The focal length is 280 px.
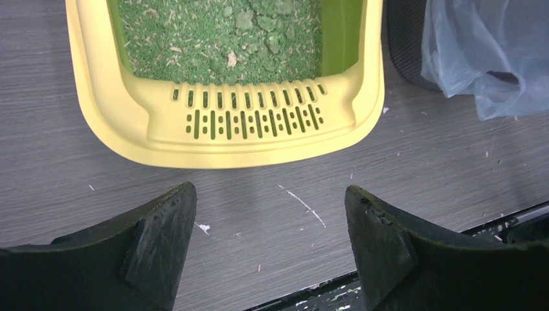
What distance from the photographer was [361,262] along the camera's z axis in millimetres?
121

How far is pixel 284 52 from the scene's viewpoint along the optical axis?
0.335 meters

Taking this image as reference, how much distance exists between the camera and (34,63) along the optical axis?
0.280 m

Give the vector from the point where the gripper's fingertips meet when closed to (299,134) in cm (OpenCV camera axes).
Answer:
(2.5, -3.8, 9.7)

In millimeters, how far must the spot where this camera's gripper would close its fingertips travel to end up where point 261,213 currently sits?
181

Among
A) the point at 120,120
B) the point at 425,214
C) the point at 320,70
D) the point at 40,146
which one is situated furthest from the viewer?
the point at 425,214

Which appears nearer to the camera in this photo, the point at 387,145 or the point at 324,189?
the point at 324,189

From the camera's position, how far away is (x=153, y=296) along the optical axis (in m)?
0.098

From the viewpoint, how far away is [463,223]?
396mm

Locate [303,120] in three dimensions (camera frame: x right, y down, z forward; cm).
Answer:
(2.6, -3.3, 25.0)

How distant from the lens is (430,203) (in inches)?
15.14

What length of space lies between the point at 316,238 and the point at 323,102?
0.169 meters

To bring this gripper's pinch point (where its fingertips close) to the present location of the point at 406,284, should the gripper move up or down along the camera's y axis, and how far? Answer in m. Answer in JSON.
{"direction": "down", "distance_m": 0.019}

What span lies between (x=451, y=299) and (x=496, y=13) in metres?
0.292

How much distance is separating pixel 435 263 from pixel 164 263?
0.301 feet

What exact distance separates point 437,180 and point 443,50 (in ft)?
0.612

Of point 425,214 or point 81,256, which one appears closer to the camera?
point 81,256

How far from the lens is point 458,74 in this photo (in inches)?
11.29

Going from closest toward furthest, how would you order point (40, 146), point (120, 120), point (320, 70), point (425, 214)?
point (120, 120) → point (40, 146) → point (320, 70) → point (425, 214)

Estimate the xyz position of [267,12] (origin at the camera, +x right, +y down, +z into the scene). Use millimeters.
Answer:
(-8, -169, 326)

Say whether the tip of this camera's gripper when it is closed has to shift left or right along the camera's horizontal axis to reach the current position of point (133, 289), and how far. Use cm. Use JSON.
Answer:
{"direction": "left", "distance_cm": 4.0}

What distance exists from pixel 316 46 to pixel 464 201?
0.303m

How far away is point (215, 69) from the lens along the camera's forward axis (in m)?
0.310

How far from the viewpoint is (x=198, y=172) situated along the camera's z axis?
0.310 m

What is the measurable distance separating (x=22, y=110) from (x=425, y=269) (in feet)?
1.180

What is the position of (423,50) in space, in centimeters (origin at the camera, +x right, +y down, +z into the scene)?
(15.9, -11.3, 29.4)

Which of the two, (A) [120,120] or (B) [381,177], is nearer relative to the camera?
(A) [120,120]
